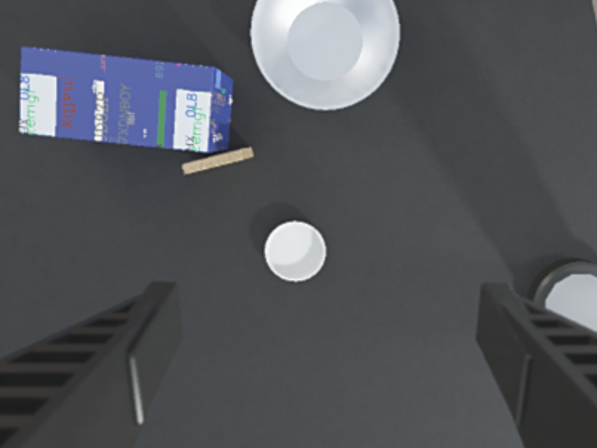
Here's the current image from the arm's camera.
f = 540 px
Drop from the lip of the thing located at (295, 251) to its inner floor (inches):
0.4
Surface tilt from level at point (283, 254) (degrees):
0
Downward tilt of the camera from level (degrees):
81
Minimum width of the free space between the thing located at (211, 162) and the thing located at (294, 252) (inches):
2.8
